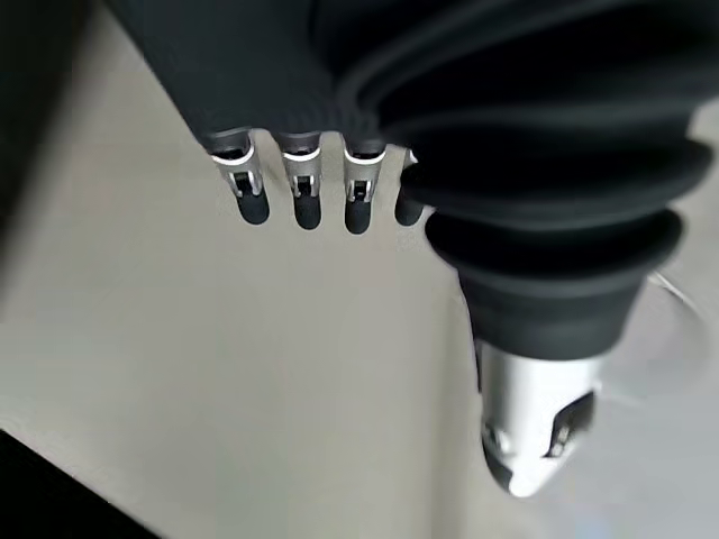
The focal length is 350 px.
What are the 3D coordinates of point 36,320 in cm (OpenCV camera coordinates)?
(-43.8, 4.0, 46.4)

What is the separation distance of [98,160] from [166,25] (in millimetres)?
586

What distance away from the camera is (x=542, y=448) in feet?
0.22

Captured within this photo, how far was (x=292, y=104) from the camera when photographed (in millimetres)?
98

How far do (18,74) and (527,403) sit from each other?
2.692 feet

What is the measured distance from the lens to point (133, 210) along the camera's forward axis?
47.3cm

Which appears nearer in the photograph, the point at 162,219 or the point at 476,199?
the point at 476,199

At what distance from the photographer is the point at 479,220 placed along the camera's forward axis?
6.9 cm

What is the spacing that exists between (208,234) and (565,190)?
429 millimetres

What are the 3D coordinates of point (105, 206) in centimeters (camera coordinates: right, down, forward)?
(-36.7, -12.1, 49.4)

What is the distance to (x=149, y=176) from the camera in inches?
19.01

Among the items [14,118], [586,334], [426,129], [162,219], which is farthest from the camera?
[14,118]

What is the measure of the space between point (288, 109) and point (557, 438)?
104 millimetres

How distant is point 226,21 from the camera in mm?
80

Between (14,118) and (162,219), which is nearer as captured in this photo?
(162,219)

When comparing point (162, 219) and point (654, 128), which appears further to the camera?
point (162, 219)

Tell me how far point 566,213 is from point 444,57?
39 mm

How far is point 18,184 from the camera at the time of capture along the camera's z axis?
55.2 cm

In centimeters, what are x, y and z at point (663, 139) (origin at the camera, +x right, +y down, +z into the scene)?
(5.4, -2.7, 6.2)

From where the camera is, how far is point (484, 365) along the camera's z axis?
0.07 metres

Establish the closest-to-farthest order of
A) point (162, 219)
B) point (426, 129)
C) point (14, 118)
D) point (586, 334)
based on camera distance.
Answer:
point (586, 334) < point (426, 129) < point (162, 219) < point (14, 118)

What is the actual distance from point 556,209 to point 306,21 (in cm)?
6.5

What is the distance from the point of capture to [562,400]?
0.182 ft
